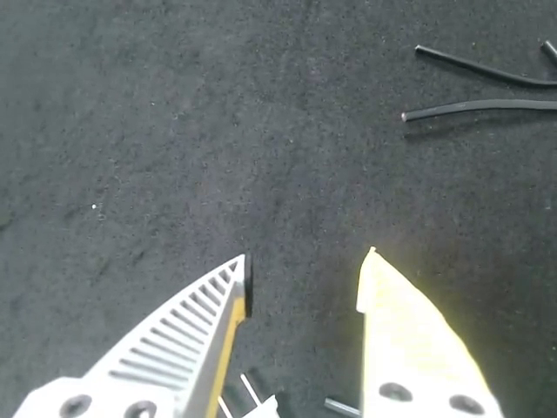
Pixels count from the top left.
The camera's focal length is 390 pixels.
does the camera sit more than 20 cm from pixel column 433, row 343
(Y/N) N
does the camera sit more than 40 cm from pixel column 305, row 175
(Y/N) N
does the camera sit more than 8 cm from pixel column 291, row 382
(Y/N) Y
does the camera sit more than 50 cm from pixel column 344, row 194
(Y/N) N
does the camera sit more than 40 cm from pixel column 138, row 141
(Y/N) N
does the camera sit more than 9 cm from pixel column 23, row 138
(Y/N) Y
